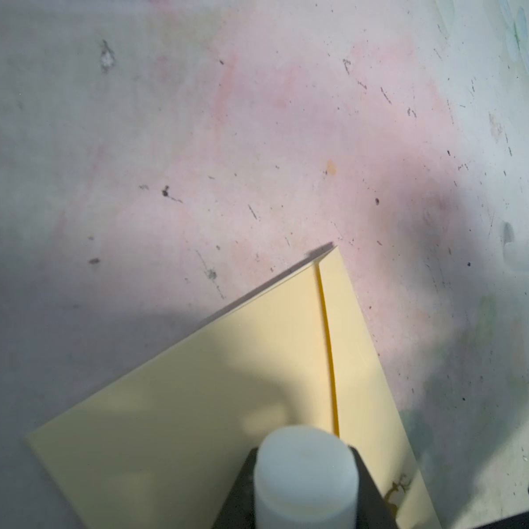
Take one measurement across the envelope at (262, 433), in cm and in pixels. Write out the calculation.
Physical size ≈ 11.8 cm
Opposite edges: (71, 504), (388, 387)
Size in pixels = √((388 - 71)² + (504 - 387)²) = 338 px
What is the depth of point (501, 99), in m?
0.28
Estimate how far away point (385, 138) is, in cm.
16.1
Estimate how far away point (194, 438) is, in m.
0.09
